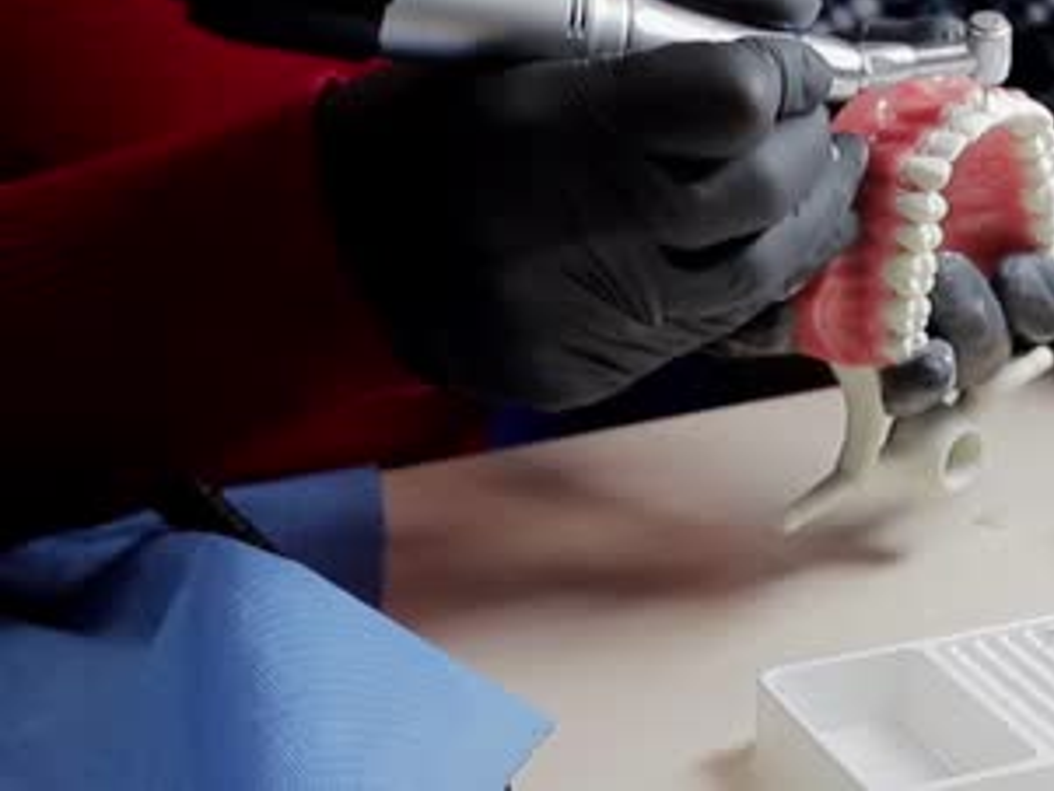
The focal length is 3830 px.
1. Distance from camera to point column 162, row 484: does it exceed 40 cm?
yes
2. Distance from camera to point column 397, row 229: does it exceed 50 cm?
yes
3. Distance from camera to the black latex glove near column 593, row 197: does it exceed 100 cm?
no
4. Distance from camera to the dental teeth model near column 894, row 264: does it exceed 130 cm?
no
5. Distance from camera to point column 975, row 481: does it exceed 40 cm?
yes
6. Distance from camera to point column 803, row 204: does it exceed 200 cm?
no
